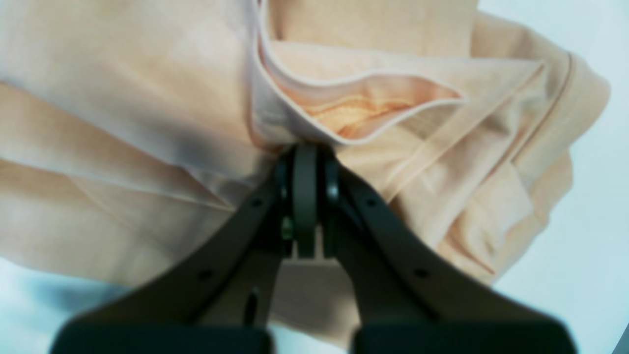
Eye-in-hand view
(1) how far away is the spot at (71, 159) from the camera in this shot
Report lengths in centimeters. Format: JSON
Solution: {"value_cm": 11.3}
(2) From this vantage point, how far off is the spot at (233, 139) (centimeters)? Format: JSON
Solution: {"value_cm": 10.8}
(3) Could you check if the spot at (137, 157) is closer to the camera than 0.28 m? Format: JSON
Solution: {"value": true}
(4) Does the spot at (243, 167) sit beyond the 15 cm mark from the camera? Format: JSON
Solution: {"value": false}
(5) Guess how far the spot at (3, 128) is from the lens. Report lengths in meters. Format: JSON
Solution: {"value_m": 0.108}
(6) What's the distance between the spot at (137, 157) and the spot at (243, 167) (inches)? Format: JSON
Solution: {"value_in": 2.0}
